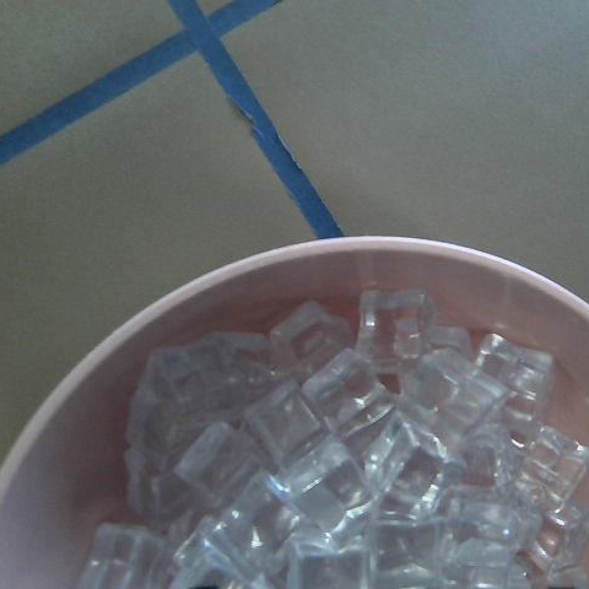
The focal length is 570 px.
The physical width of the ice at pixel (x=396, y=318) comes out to 0.022 metres.
